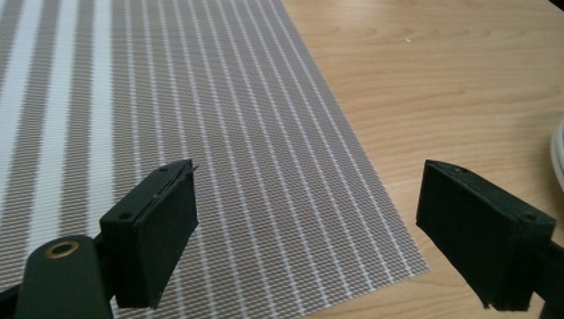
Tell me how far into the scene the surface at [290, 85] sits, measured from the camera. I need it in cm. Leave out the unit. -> 21.7
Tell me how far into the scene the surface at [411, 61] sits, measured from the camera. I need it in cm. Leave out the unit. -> 27.3
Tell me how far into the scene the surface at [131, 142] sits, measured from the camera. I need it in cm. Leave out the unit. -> 16.2
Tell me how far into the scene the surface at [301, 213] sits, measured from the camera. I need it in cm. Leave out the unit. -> 15.9
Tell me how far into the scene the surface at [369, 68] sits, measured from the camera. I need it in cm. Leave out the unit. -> 25.2
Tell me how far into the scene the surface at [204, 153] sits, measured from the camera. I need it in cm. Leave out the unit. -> 16.8
